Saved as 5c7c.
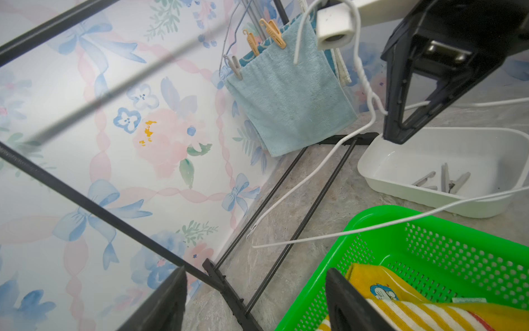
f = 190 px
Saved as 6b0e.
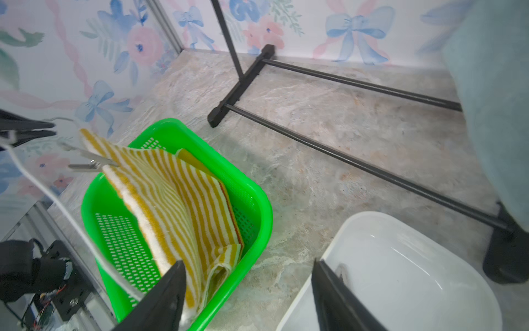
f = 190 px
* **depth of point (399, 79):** 0.44 m.
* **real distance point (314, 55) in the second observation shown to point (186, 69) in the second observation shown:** 0.46 m.
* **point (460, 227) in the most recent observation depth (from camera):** 0.28 m.
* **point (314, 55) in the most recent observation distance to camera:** 0.55 m.
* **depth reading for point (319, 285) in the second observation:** 0.09 m.
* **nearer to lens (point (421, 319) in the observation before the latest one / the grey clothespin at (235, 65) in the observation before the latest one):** Point (421, 319) in the observation before the latest one.
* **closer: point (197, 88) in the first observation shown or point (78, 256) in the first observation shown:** Point (78, 256) in the first observation shown.
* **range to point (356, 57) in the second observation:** 0.50 m.
